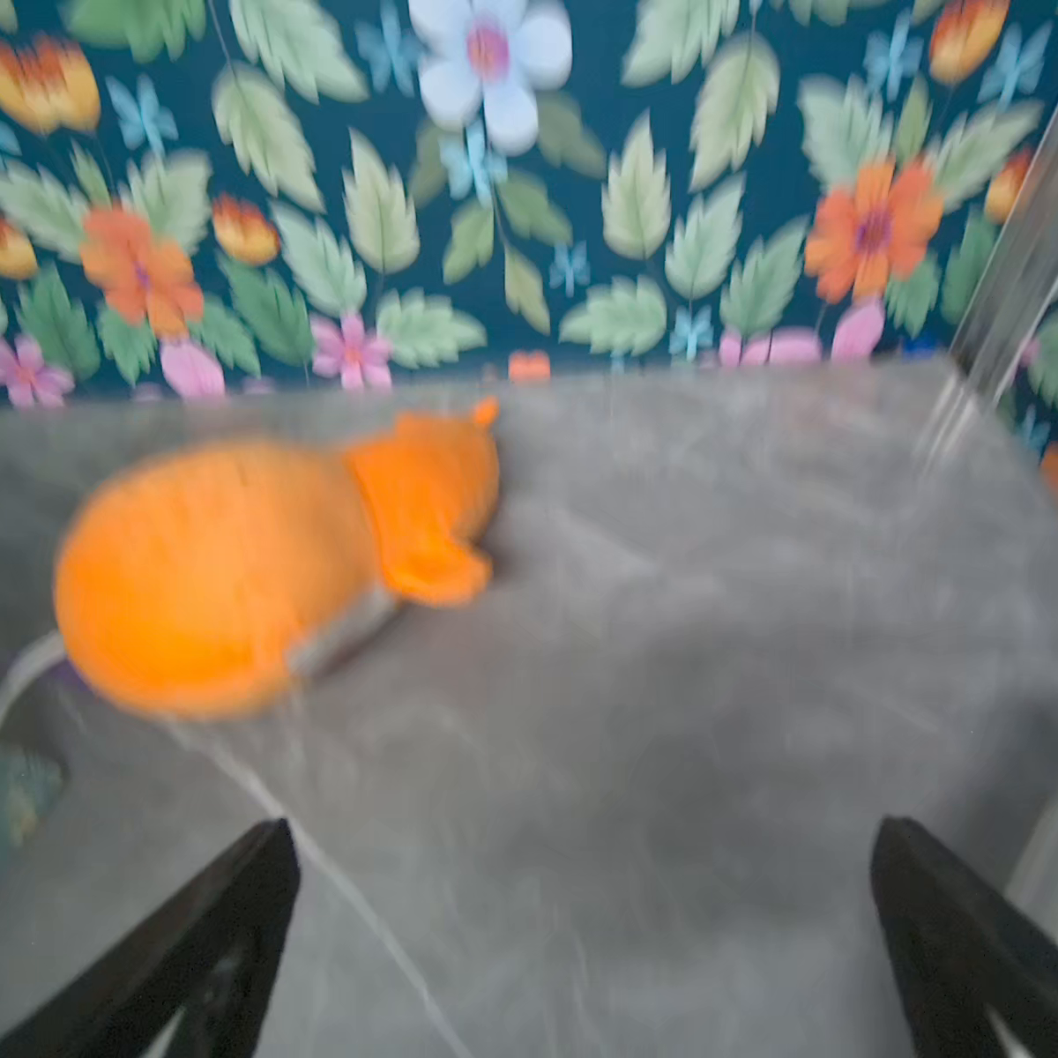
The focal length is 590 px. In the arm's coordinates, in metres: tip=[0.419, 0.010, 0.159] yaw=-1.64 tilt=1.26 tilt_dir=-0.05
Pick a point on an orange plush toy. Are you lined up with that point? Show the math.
Orange plush toy: at (246, 568)
Where the gripper would land if lowered straight down: (583, 1013)
Gap right in the picture ≈ -0.110 m
Gap up in the picture ≈ 0.098 m
Picture right, in the arm's axes = (cos(yaw), sin(yaw)) = (cos(-1.64), sin(-1.64)) = (-0.069, -0.998)
Picture up, in the arm's axes = (-sin(yaw), cos(yaw)) = (0.998, -0.069)
Move = gap right * picture right + gap up * picture up = -0.110 * (-0.069, -0.998) + 0.098 * (0.998, -0.069) = (0.105, 0.103) m
Target = tip + move = (0.419, 0.010) + (0.105, 0.103) = (0.524, 0.113) m
Length of the move = sqrt(0.105^2 + 0.103^2) = 0.147 m
Lined up (within 0.02 m)? 0.147 >= 0.02, so no
